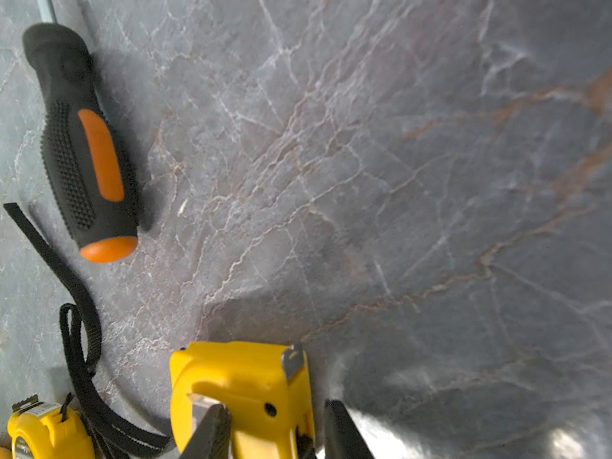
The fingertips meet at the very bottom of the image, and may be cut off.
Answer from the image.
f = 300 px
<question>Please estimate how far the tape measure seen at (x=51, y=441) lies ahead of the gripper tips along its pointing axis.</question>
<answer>That'd be 2.0in.</answer>
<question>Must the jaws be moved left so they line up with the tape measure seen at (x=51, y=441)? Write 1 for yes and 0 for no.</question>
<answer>1</answer>
